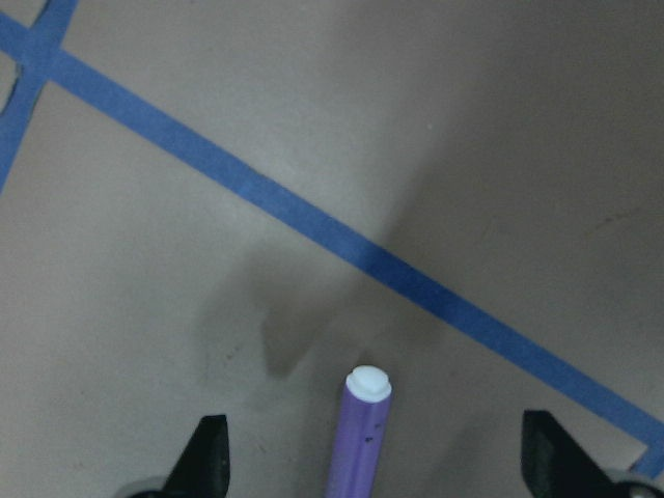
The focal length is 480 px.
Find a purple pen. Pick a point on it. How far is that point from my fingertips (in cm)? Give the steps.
Where the fingertips would meet: pixel (372, 423), depth ≈ 16.0 cm
Purple pen: pixel (367, 389), depth ≈ 15.6 cm
Forward = object depth - fingertip depth = 15.6 - 16.0 = -0.4 cm
Right of the fingertips ≈ -0.2 cm
Down from the fingertips ≈ -1.3 cm
Total distance = √(forward² + right² + down²) = √((-0.4)² + (-0.2)² + (-1.3)²) = 1.4 cm
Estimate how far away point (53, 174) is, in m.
0.151
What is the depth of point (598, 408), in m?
0.165
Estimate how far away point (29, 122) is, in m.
0.146
